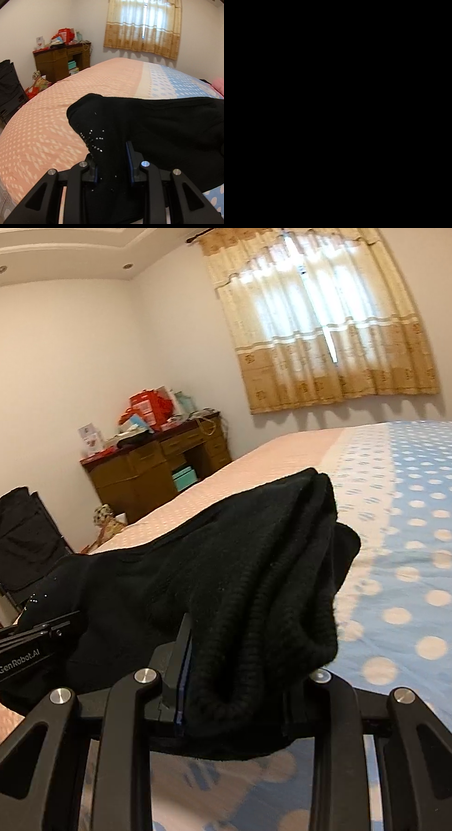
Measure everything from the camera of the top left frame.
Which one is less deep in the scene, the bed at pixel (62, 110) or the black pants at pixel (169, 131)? the black pants
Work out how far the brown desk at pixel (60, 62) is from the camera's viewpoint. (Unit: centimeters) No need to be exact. 145 centimeters or so.
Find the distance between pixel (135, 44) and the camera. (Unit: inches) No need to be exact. It's roughly 69 inches from the lens.
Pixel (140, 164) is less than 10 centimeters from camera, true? yes
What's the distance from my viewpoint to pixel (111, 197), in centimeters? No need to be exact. About 8 centimeters from the camera.
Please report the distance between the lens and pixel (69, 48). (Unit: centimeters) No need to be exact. Estimated at 152 centimeters.
